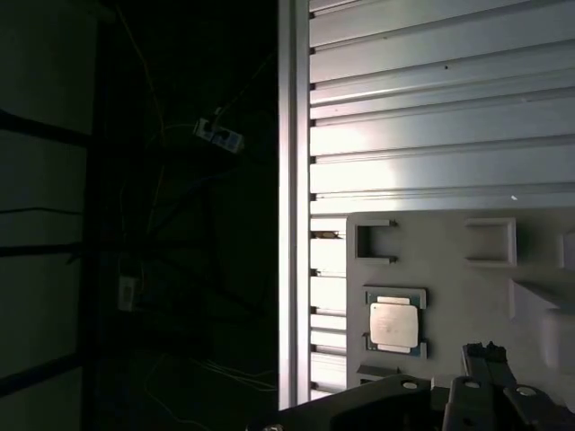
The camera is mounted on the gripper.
1. What is the distance between the camera and the spot at 101,381 in cm? No need to be exact. Use a full sentence.
The estimated depth of the spot at 101,381 from the camera is 151 centimetres.
2. is the spot at 150,138 further away than 220 centimetres from cam
True or false?
false
3. what is distance of the spot at 418,354 to the camera
Measure in cm. No need to be exact. Use a full sentence.
The spot at 418,354 lies at roughly 29 centimetres from the camera.
4. From this vantage point, how far off is the spot at 244,167 in cm? No need to be exact. Use a full sentence.
The spot at 244,167 sits 131 centimetres from the camera.
5. The spot at 63,403 is how far from the camera in cm? No need to be exact. Use a full sentence.
The distance between the lens and the spot at 63,403 is 148 centimetres.
6. From this vantage point, how far off is the spot at 398,224 in cm? No need to be exact. Use a full sentence.
The spot at 398,224 has a depth from the camera of 31 centimetres.
7. Can you tell how far the spot at 405,186 is from the camera in cm? No need to be exact. Use a full sentence.
The range from the camera to the spot at 405,186 is 32 centimetres.
